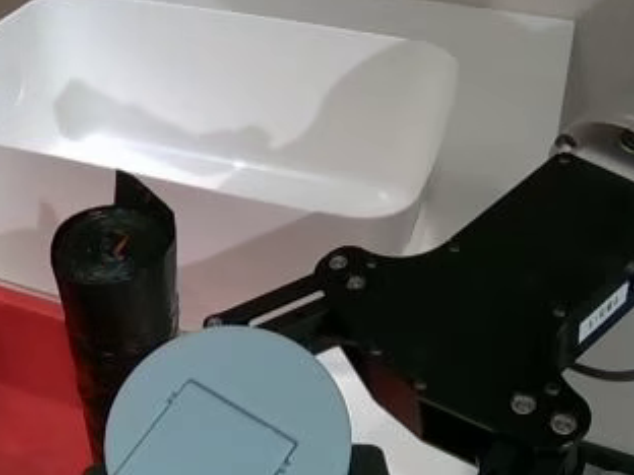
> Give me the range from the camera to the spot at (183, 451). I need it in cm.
Along the camera's viewing axis, the spot at (183, 451) is 16.1 cm out.
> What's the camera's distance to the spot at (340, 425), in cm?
The spot at (340, 425) lies at roughly 16.6 cm from the camera.
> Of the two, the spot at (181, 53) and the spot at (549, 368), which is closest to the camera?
Weighing the spot at (181, 53) against the spot at (549, 368) for camera distance, the nearer is the spot at (549, 368).
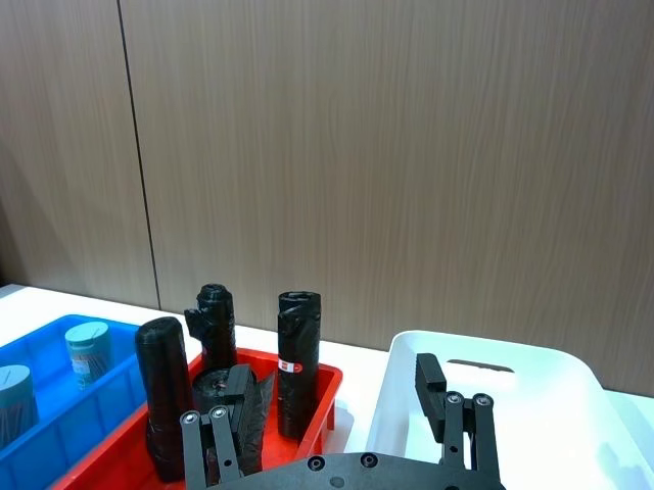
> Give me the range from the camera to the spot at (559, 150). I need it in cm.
Along the camera's viewing axis, the spot at (559, 150) is 46.8 cm out.
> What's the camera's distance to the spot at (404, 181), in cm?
The spot at (404, 181) lies at roughly 54.0 cm from the camera.
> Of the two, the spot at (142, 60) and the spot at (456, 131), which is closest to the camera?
Weighing the spot at (142, 60) against the spot at (456, 131) for camera distance, the nearer is the spot at (456, 131).
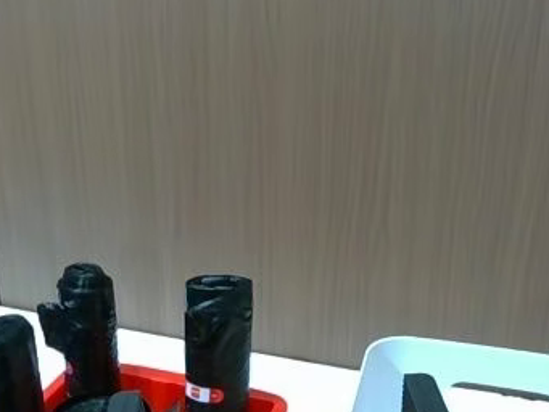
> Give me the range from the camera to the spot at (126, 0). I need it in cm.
Along the camera's viewing axis, the spot at (126, 0) is 58.4 cm out.
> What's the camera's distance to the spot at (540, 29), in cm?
The spot at (540, 29) lies at roughly 48.7 cm from the camera.
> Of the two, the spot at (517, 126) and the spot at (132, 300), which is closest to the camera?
Weighing the spot at (517, 126) against the spot at (132, 300) for camera distance, the nearer is the spot at (517, 126).
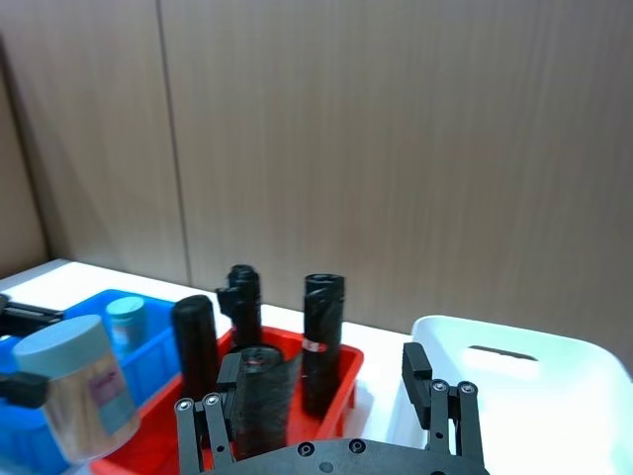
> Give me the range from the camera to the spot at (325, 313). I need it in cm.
Along the camera's viewing axis, the spot at (325, 313) is 41.7 cm out.
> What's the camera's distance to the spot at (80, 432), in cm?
The spot at (80, 432) lies at roughly 23.0 cm from the camera.
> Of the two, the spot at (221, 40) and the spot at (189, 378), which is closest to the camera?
Weighing the spot at (221, 40) against the spot at (189, 378) for camera distance, the nearer is the spot at (189, 378).
